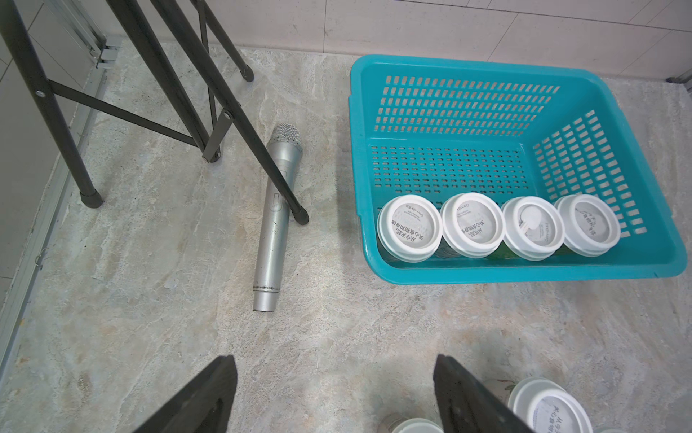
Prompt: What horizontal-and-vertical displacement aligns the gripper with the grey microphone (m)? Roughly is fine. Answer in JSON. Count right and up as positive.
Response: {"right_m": -0.07, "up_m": 0.03}

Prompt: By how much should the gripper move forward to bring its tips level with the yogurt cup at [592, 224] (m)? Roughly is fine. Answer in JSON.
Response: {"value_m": 0.19}

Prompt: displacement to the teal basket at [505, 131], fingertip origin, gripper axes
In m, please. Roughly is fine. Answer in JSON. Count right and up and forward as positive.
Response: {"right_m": 0.27, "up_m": 0.04, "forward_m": 0.35}

